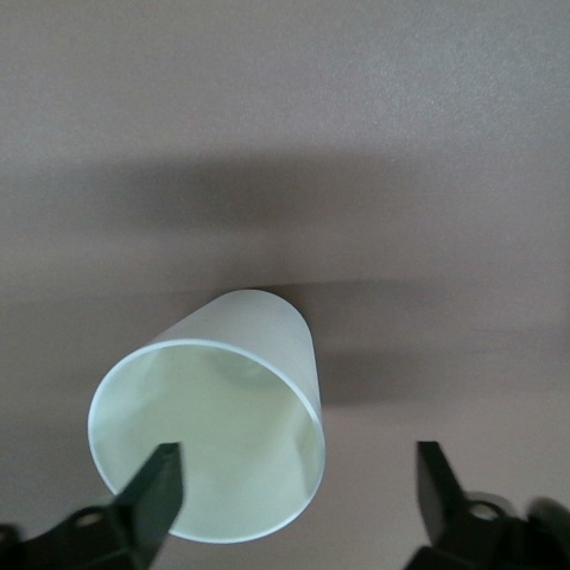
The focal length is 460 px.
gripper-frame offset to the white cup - 4 cm left, 1 cm up, 6 cm forward
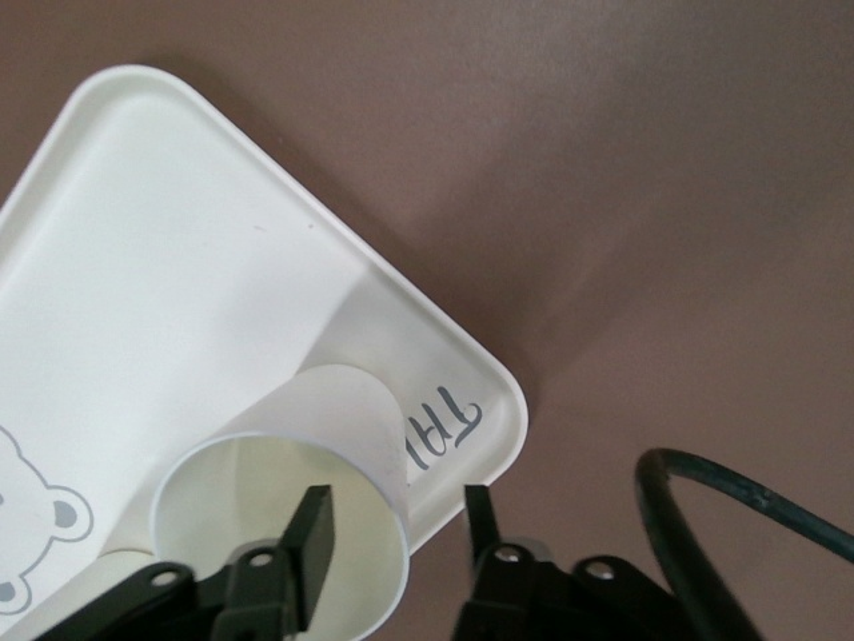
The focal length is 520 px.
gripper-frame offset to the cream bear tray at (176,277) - 9 cm left, 7 cm up, 6 cm forward
